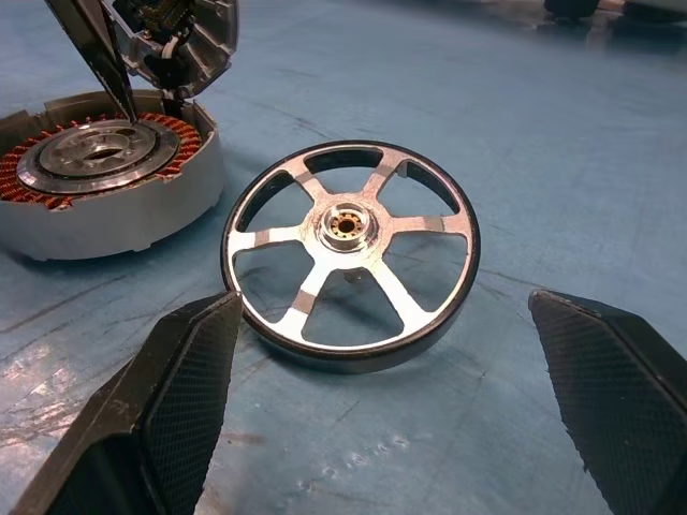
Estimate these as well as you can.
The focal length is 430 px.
* **the spot at (x=563, y=318) depth estimate:** 0.088m.
* **depth to the spot at (x=368, y=380):** 0.132m.
* **camera range to the spot at (x=55, y=393):** 0.127m.
